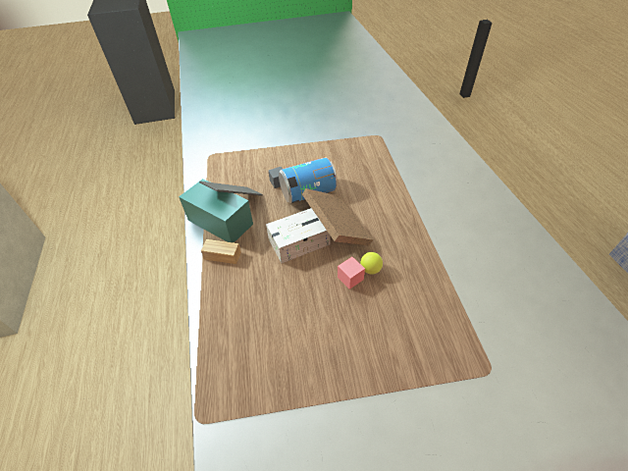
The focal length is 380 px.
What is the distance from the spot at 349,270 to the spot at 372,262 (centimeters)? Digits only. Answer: 4.3
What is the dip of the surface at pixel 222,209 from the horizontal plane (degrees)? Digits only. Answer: 0
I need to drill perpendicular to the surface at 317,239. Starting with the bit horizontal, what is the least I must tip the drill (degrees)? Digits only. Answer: 1
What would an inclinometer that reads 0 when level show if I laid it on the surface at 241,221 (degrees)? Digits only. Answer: 90
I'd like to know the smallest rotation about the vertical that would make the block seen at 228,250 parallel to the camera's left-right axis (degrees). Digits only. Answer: 11
